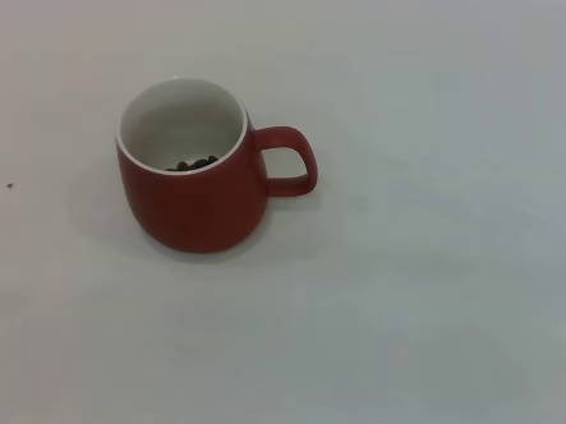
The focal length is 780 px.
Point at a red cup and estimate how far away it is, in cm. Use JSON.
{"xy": [205, 210], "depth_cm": 48.8}
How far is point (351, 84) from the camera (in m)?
0.608
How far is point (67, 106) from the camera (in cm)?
58.6
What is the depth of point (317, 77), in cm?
61.0
